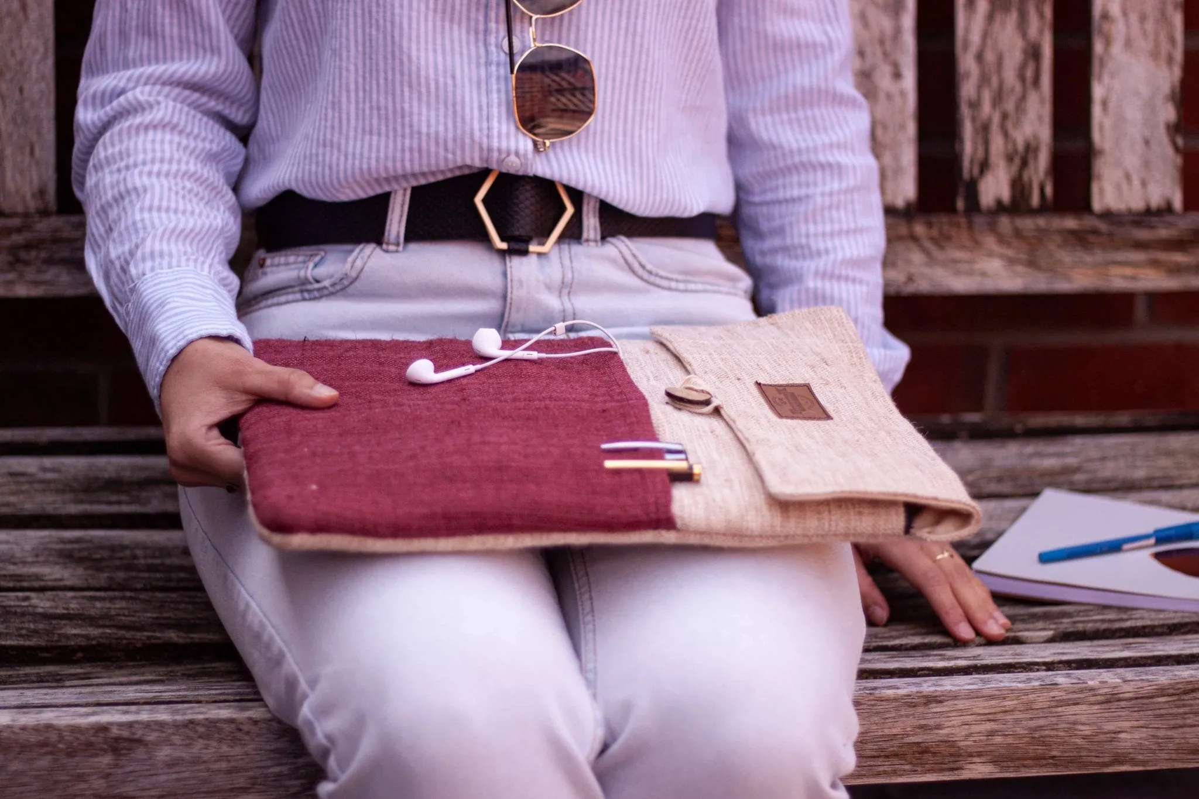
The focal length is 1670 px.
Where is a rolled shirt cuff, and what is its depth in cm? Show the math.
Location: (178, 319)
Edge pixels: (133, 351), (230, 277)
Apparent size = sqrt((230 - 133)**2 + (351 - 277)**2) = 122 px
Real size ~ 6.9 cm
Distance from the camera = focal length * real size / apparent size = 1670 * 6.9 / 122 = 94.5 cm
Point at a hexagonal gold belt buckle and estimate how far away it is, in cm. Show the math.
Location: (496, 235)
Edge pixels: (475, 206), (565, 226)
Apparent size = sqrt((565 - 475)**2 + (226 - 206)**2) = 92 px
Real size ~ 5.6 cm
Distance from the camera = focal length * real size / apparent size = 1670 * 5.6 / 92 = 101.7 cm
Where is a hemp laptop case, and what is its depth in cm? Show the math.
Location: (559, 428)
Edge pixels: (247, 452), (925, 446)
Apparent size = sqrt((925 - 247)**2 + (452 - 446)**2) = 678 px
Real size ~ 34.1 cm
Distance from the camera = focal length * real size / apparent size = 1670 * 34.1 / 678 = 84.0 cm
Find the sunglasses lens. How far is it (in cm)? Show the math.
Location: (554, 92)
Edge pixels: (553, 140), (555, 44)
Apparent size = sqrt((555 - 553)**2 + (140 - 44)**2) = 96 px
Real size ~ 5.7 cm
Distance from the camera = focal length * real size / apparent size = 1670 * 5.7 / 96 = 99.2 cm
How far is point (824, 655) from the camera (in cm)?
84.8
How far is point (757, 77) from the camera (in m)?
1.143
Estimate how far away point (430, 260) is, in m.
1.003
